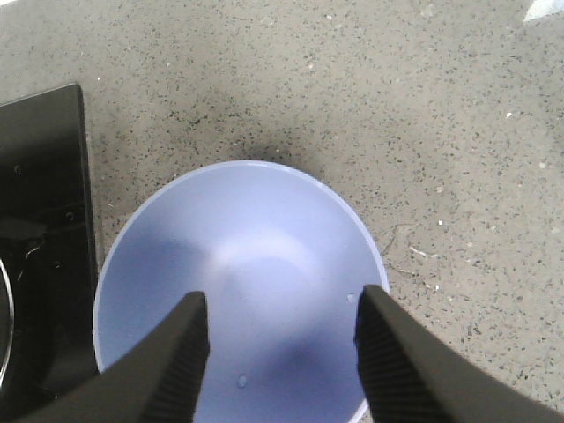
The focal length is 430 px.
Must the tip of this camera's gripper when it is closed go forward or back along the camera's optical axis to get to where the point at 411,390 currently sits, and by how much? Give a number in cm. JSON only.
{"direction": "back", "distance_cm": 4.1}

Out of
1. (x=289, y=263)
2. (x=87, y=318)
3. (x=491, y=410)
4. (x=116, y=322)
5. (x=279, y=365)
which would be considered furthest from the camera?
(x=87, y=318)

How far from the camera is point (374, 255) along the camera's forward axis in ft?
0.682

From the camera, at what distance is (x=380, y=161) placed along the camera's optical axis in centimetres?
29.4

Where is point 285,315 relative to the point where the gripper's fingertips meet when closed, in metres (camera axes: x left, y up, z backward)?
(0.001, -0.040, -0.157)

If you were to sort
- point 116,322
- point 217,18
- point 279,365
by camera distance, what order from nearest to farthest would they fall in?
point 116,322 → point 279,365 → point 217,18

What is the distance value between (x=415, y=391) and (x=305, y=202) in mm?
175

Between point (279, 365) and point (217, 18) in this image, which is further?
point (217, 18)

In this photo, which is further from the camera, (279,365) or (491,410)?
(279,365)

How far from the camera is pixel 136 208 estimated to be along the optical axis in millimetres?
323

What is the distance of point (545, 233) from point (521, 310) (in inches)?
1.92

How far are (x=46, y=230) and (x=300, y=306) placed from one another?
20.0 cm

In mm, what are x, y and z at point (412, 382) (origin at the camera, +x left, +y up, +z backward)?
(-22, -31, -75)

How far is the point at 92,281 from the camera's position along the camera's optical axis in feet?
1.013

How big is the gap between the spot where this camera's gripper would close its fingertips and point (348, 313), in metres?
0.140

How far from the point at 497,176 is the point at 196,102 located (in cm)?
22.1

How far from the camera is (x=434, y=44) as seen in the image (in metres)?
0.310

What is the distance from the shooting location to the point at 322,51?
0.326 meters

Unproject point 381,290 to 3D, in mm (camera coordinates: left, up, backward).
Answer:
(-25, -23, -111)

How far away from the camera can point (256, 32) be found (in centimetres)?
34.2

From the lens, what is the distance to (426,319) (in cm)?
26.5

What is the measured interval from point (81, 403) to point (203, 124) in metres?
0.280

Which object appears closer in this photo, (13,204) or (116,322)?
(116,322)

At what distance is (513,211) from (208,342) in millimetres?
228

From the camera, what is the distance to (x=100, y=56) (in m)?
0.365

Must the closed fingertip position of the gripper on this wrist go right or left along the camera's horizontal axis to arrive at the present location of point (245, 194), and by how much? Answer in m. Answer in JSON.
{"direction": "left", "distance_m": 0.025}

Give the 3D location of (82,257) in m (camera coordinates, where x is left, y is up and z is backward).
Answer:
(0.147, -0.040, -0.314)
